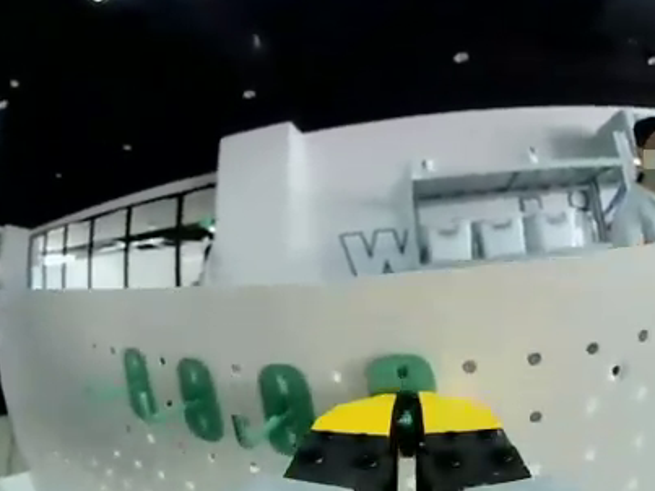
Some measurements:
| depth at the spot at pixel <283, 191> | 2.716 m |
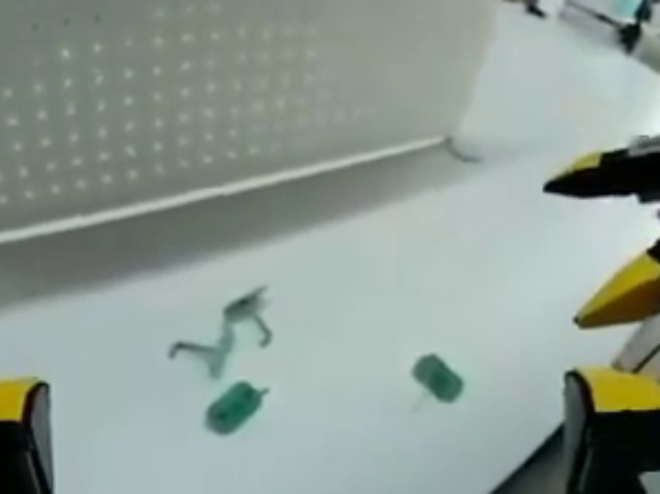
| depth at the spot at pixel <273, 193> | 0.507 m |
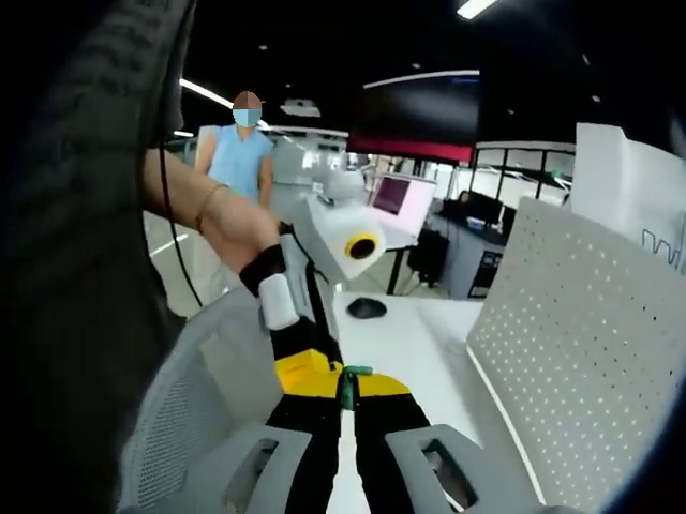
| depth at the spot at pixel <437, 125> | 0.573 m |
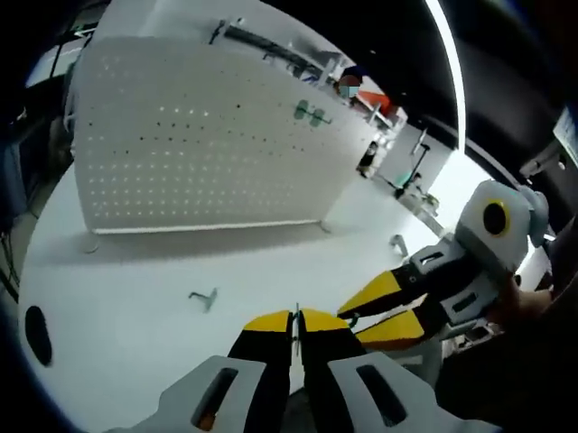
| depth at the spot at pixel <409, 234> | 1.073 m |
